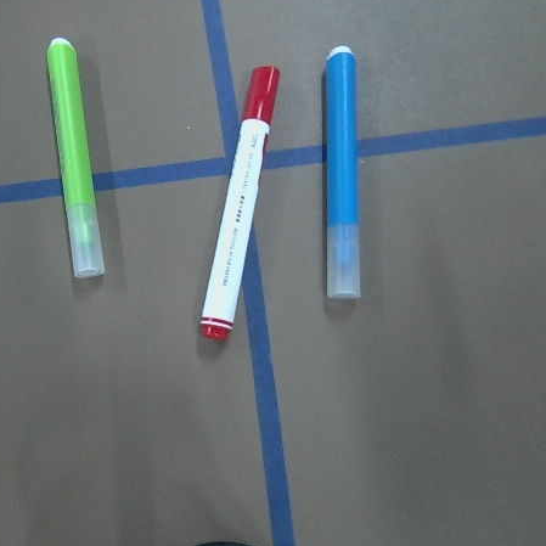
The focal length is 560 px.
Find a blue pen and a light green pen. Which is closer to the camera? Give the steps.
Blue pen: at (343, 224), depth ≈ 27.3 cm
Light green pen: at (62, 55), depth ≈ 30.3 cm
Depths: 27.3 < 30.3
Answer: blue pen
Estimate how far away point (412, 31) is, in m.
0.306
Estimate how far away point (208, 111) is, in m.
0.304
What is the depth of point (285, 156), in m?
0.296
